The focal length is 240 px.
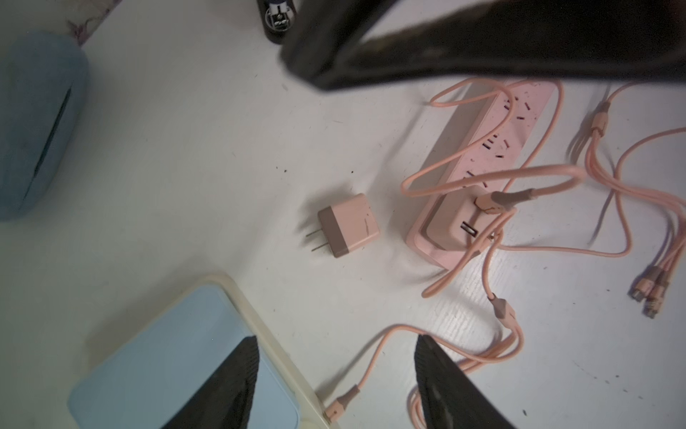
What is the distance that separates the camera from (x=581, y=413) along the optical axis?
22.4cm

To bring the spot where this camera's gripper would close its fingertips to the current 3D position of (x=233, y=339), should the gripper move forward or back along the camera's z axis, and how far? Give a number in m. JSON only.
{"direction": "forward", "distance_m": 0.087}

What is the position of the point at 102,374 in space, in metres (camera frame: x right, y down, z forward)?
(-0.171, 0.110, 0.173)

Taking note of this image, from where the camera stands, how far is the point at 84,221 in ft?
0.712

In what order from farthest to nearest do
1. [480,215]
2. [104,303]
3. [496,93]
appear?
[496,93] → [104,303] → [480,215]

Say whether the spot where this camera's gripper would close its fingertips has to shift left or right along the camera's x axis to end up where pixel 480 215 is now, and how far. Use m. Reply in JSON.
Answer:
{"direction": "right", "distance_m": 0.096}

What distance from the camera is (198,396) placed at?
6.5 cm

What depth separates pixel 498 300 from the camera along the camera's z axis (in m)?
0.188

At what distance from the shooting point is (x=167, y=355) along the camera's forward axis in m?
0.178

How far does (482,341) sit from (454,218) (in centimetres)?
13.8

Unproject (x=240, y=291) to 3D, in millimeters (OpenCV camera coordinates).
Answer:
(-86, 66, 211)

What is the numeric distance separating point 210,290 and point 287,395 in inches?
3.72

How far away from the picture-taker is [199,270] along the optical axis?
0.715 ft

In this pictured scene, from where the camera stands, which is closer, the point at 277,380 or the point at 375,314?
the point at 277,380

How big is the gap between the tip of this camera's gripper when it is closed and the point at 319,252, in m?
0.133

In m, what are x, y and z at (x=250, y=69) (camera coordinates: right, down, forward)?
(-0.089, -0.134, 0.243)

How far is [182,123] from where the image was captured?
0.763ft

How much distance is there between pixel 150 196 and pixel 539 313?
38.3 cm

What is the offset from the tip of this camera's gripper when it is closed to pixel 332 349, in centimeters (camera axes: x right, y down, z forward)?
(-0.6, 6.6, 12.2)

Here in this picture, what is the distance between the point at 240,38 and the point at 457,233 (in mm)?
268

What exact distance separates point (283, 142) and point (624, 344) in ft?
1.245

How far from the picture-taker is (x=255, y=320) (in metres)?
0.197

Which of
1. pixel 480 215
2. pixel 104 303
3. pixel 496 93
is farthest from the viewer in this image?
pixel 496 93

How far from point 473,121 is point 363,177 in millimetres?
130

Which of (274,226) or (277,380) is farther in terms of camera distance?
(274,226)

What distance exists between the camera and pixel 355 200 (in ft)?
0.681

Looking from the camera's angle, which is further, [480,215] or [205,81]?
[205,81]
